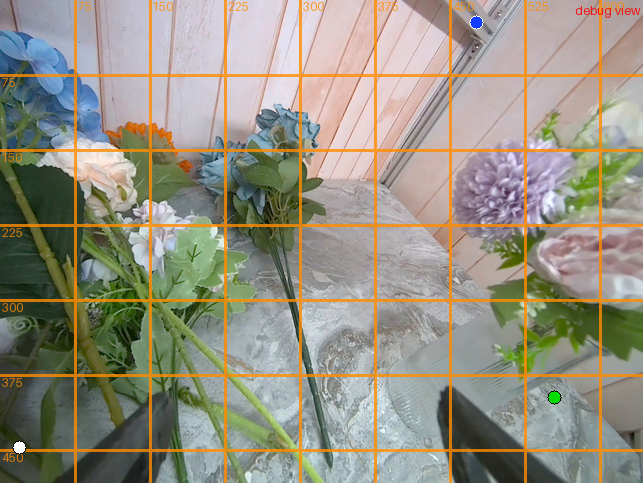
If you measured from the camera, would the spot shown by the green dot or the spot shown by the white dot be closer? spot shown by the white dot
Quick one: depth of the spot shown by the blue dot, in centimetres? 56.7
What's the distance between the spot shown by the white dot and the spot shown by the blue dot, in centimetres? 83.8
